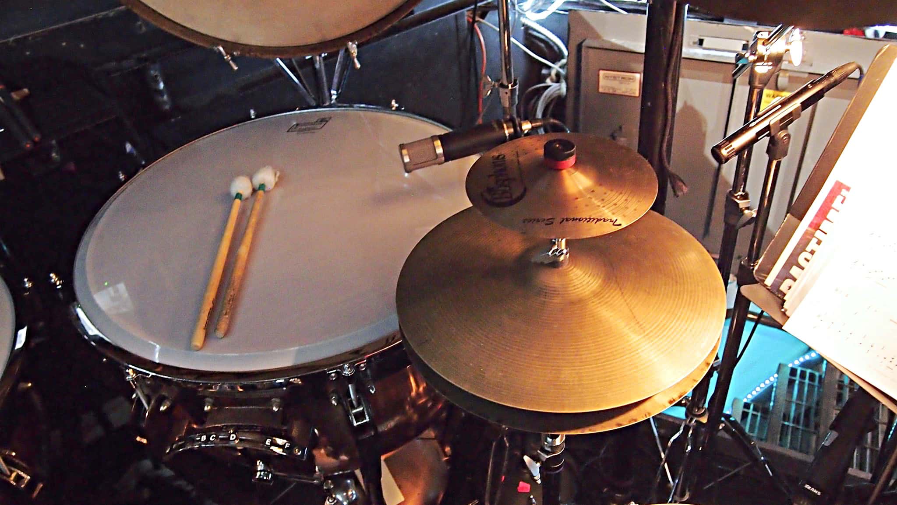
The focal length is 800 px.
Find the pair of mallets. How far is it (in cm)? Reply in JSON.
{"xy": [242, 253], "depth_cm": 124.3}
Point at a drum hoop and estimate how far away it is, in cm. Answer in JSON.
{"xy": [226, 376], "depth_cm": 110.9}
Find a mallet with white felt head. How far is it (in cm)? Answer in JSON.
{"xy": [220, 258], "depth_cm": 123.3}
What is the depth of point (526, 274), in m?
1.051
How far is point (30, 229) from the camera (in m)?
1.665
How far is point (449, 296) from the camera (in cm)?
104.8
